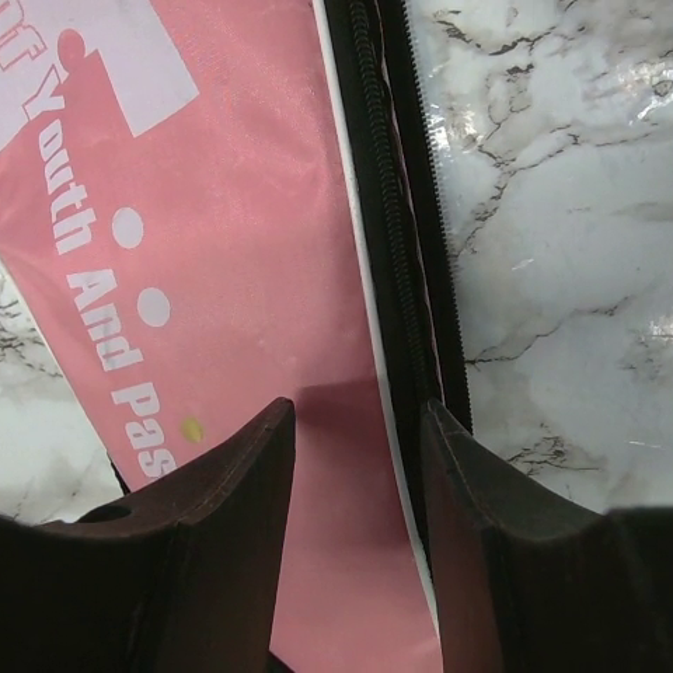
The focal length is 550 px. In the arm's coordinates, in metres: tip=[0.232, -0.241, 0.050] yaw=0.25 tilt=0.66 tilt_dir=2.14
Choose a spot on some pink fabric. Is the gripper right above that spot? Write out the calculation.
Pink fabric: pixel (163, 206)
Going straight down, the gripper lands at: (359, 410)
Offset right in the picture ≈ -0.057 m
Offset up in the picture ≈ 0.055 m
Picture right, in the arm's axes = (cos(yaw), sin(yaw)) = (cos(0.25), sin(0.25)) = (0.969, 0.247)
Picture up, in the arm's axes = (-sin(yaw), cos(yaw)) = (-0.247, 0.969)
Move = offset right * picture right + offset up * picture up = -0.057 * (0.969, 0.247) + 0.055 * (-0.247, 0.969) = (-0.069, 0.039) m
New position = tip + move = (0.232, -0.241) + (-0.069, 0.039) = (0.163, -0.202) m
Length of the move = sqrt((-0.069)^2 + 0.039^2) = 0.079 m
Lined up (within 0.02 m)? 0.079 >= 0.02, so no
